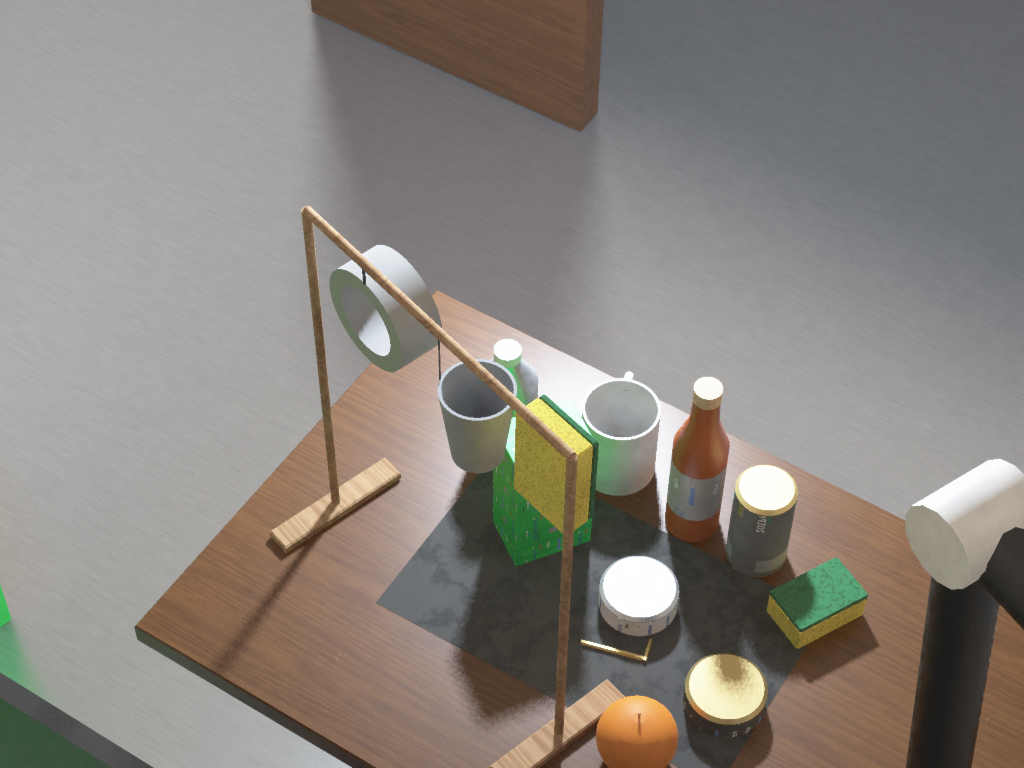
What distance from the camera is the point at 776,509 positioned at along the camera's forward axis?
2.138m

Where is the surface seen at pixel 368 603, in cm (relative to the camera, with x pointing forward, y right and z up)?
(220.6, -15.4, -23.6)

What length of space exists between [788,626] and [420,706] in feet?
1.300

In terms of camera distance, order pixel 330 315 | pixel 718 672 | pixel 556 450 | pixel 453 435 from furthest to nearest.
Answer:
pixel 330 315
pixel 718 672
pixel 453 435
pixel 556 450

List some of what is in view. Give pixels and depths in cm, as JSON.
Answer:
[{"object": "hex key", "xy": [621, 652], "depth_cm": 216.3}, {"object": "sponge", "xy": [550, 465], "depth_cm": 177.8}]

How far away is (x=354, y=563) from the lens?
223.9 centimetres

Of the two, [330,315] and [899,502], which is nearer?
[899,502]

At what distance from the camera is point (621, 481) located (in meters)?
2.279

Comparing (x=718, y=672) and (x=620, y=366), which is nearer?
(x=718, y=672)

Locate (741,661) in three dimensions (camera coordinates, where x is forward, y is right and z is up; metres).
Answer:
(2.122, 0.237, -0.287)

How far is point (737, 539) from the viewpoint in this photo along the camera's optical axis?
2194mm

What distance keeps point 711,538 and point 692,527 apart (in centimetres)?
3.6

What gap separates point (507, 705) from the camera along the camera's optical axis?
212.8cm

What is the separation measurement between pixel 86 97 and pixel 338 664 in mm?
2041

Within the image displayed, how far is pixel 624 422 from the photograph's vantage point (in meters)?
2.330

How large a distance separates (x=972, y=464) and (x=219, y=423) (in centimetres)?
124.4

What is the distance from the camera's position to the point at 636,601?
2.168 meters

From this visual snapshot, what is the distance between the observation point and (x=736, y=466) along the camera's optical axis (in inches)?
91.59
